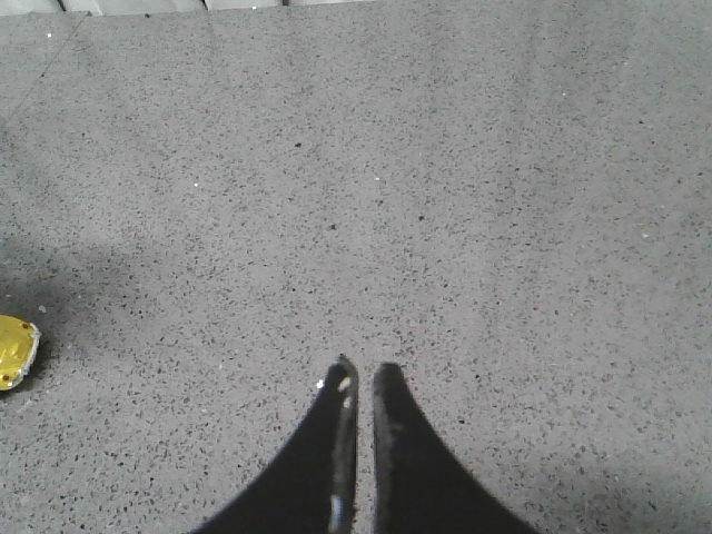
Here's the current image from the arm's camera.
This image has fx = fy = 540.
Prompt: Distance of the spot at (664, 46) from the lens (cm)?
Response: Approximately 44.6 cm.

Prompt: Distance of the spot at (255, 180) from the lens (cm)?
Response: Approximately 40.5 cm.

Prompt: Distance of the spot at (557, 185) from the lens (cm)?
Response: Approximately 36.8 cm.

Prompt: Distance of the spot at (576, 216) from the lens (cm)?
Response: Approximately 35.0 cm.

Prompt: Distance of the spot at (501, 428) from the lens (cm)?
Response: Approximately 27.4 cm.

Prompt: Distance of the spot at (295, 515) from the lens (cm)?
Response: Approximately 6.4 cm.

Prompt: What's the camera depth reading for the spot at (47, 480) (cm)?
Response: It's roughly 28.4 cm from the lens.

